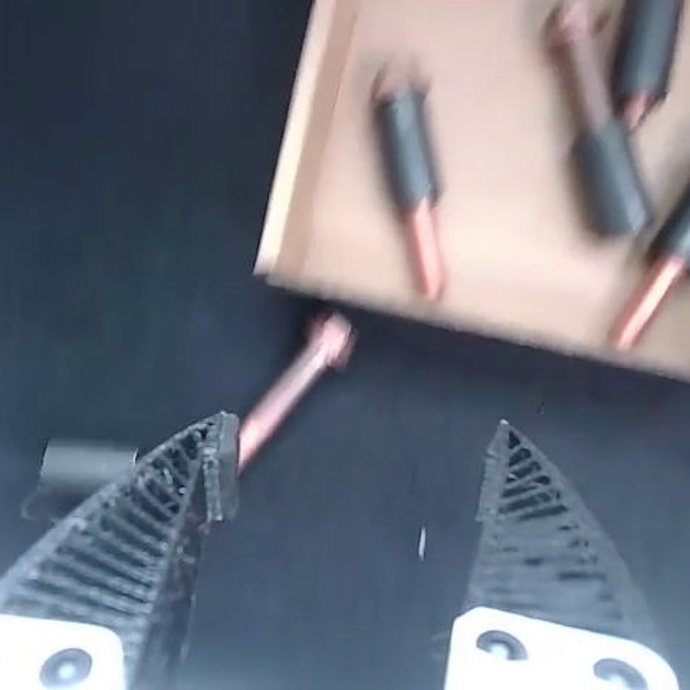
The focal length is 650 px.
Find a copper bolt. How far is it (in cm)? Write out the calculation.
Position in the image: (667, 269)
Opposite edges: (614, 347), (676, 257)
Apparent size = √((676 - 614)² + (347 - 257)²) = 109 px
Real size ≈ 3.2 cm
Depth = focal length × real size / apparent size = 650 × 3.2 / 109 = 19.1 cm
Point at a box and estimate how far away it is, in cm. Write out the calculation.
Position in the image: (534, 279)
Opposite edges: (488, 334), (549, 56)
Apparent size = √((549 - 488)² + (334 - 56)²) = 285 px
Real size ≈ 9.2 cm
Depth = focal length × real size / apparent size = 650 × 9.2 / 285 = 21.0 cm
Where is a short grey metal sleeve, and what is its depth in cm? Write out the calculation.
Position in the image: (610, 180)
Opposite edges: (593, 131), (628, 234)
Apparent size = √((628 - 593)² + (234 - 131)²) = 109 px
Real size ≈ 3.3 cm
Depth = focal length × real size / apparent size = 650 × 3.3 / 109 = 19.7 cm
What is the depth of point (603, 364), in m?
0.215
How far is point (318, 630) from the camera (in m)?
0.240
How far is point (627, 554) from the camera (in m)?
0.217
